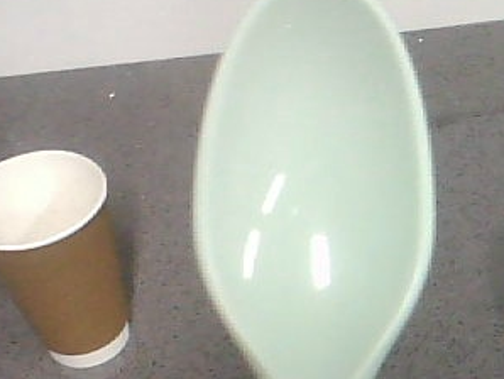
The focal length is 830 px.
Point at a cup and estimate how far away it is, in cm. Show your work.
Position in the image: (32, 210)
Endpoints: (3, 161), (128, 334)
Span in the image = sqrt((128 - 3)**2 + (334 - 161)**2) = 213 px
Physical span ~ 14.1 cm
Depth = focal length * physical span / span in the image = 830 * 14.1 / 213 = 54.9 cm
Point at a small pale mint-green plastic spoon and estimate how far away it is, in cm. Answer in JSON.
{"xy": [315, 168], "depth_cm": 14.5}
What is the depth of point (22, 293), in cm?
51.9
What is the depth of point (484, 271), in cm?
61.9
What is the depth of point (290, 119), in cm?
14.7
